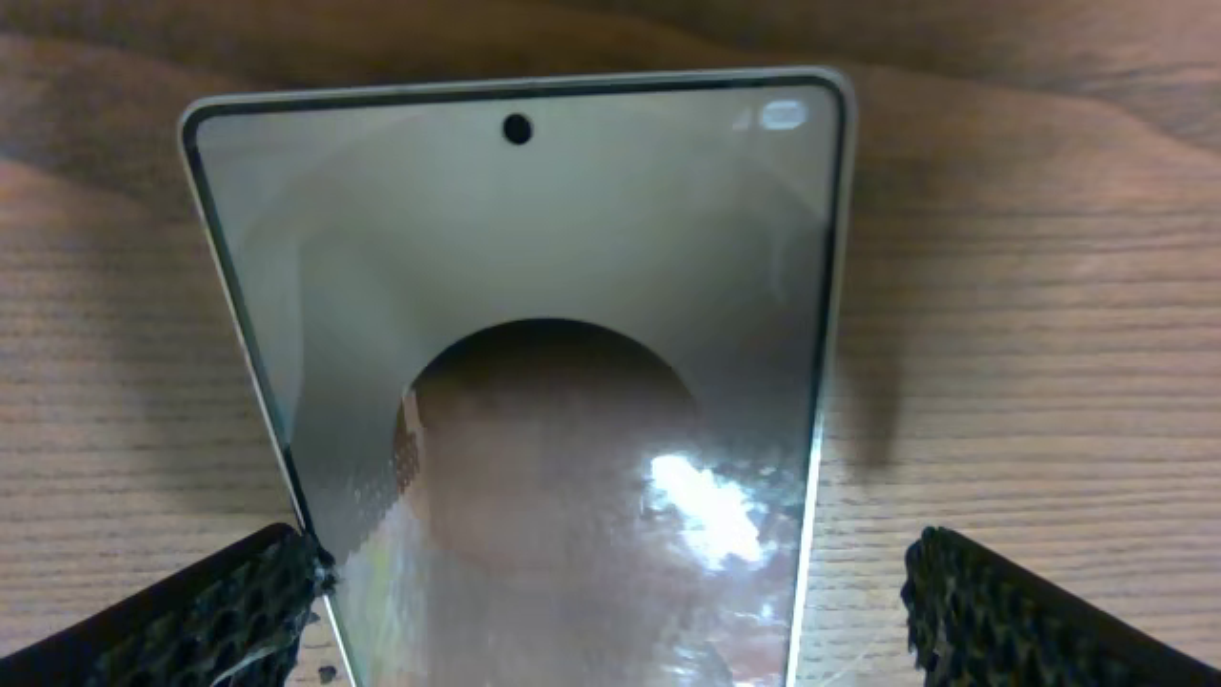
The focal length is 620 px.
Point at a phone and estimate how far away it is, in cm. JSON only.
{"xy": [527, 256], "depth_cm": 8.0}
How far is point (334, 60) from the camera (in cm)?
7.5
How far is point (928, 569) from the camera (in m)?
0.09
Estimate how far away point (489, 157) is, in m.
0.07
